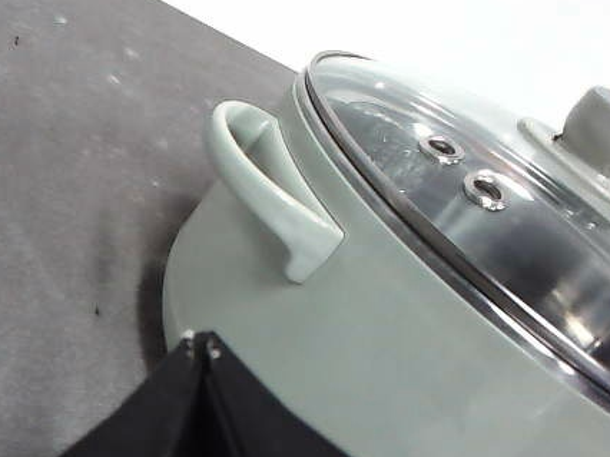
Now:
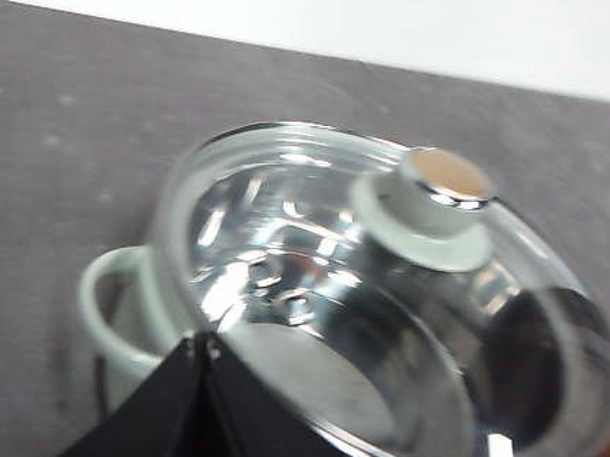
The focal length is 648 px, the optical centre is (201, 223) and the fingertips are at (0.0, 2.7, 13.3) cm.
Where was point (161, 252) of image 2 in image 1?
[290, 130]
